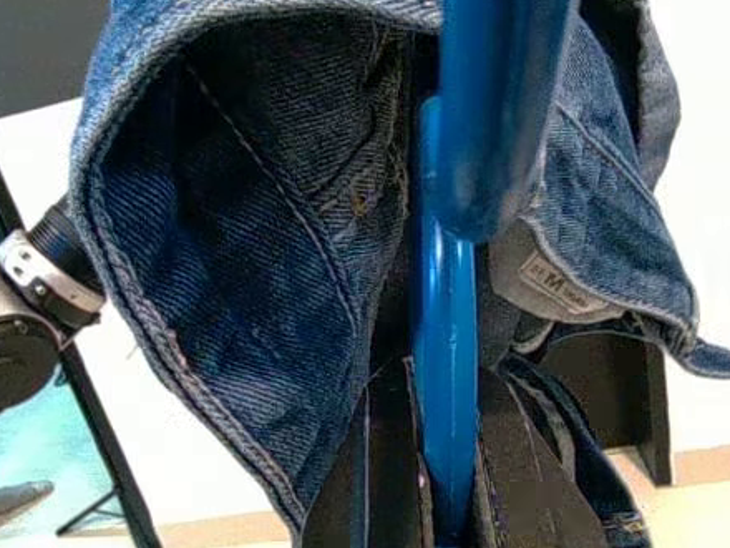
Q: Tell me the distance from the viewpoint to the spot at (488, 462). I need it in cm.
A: About 7.6 cm.
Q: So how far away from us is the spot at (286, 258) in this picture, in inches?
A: About 4.5 in.
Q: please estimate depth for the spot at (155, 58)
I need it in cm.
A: About 8.2 cm.
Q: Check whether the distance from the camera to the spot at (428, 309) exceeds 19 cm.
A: No.
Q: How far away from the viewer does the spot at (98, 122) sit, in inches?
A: About 3.4 in.
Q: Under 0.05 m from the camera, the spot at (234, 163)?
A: No.
